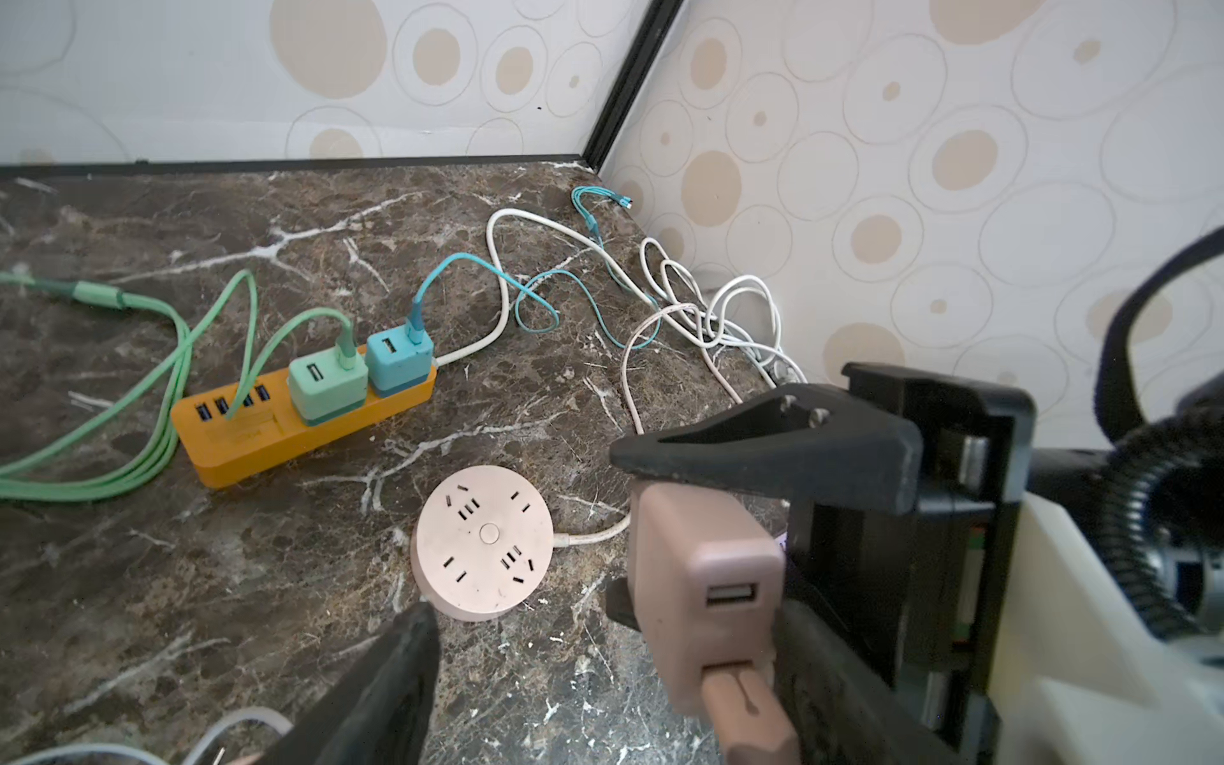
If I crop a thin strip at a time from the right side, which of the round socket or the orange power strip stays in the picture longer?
The orange power strip.
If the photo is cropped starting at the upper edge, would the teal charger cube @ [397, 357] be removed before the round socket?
Yes.
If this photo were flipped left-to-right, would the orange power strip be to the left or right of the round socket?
Right.
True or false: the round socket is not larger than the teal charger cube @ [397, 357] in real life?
False.
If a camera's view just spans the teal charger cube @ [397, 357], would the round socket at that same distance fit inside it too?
No.
